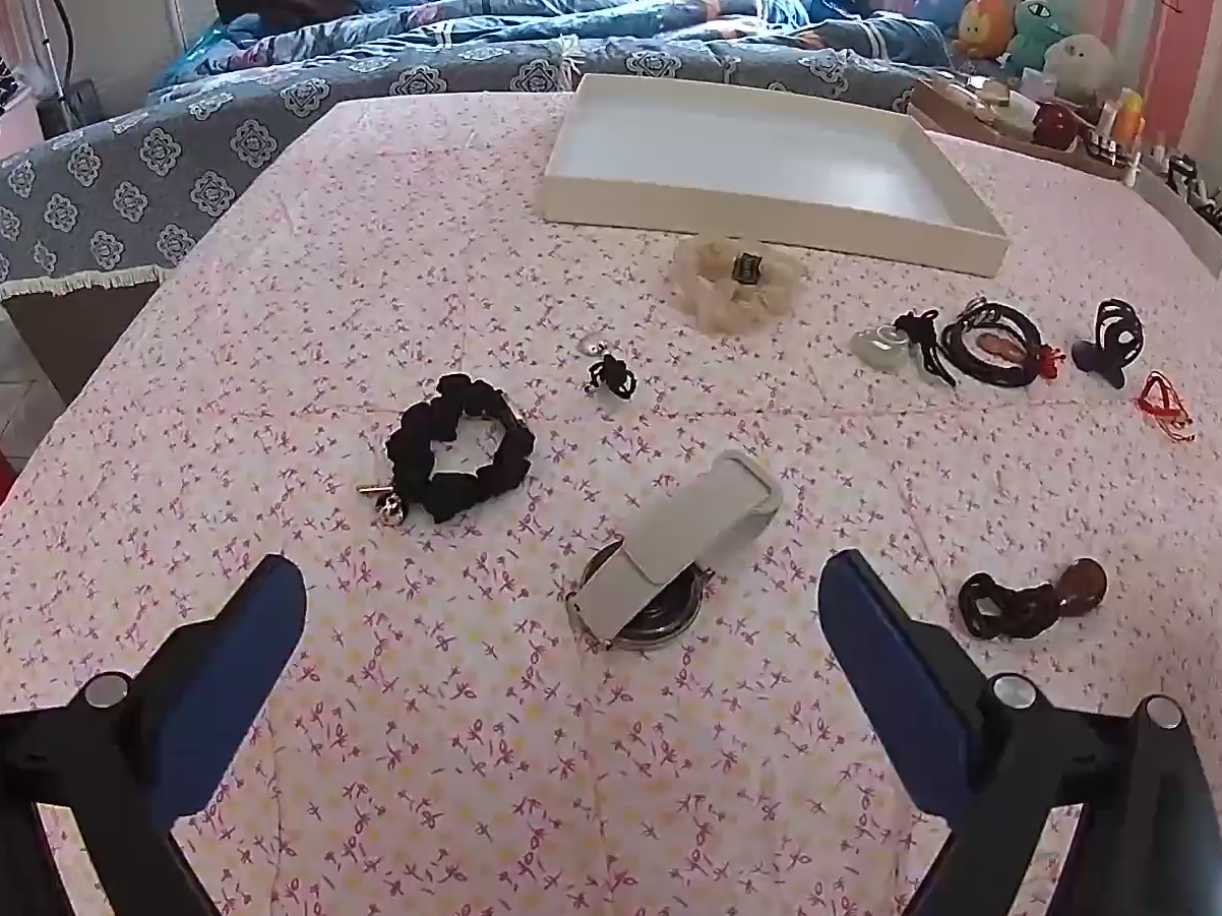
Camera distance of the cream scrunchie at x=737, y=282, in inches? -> 13.3 inches
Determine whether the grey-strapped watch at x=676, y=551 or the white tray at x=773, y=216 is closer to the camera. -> the grey-strapped watch
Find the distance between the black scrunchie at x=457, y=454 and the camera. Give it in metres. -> 0.269 metres
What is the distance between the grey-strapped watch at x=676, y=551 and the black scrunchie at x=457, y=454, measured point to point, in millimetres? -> 112 millimetres
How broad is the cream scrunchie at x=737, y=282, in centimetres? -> 7.1 centimetres
